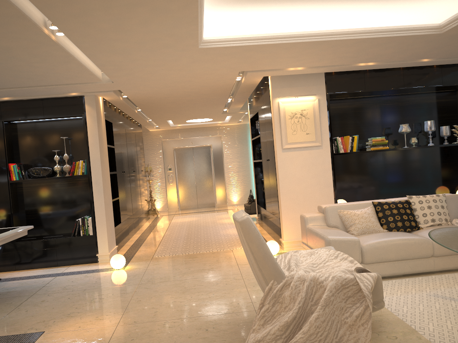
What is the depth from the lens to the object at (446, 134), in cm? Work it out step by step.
Edge pixels: (444, 125), (446, 144)
Physical span across the view ~ 31.1 cm
Span in the image = sqrt((446 - 444)**2 + (144 - 125)**2) = 19 px
Focal length ~ 400 px
Distance = focal length * physical span / span in the image = 400 * 31.1 / 19 = 654.7 cm
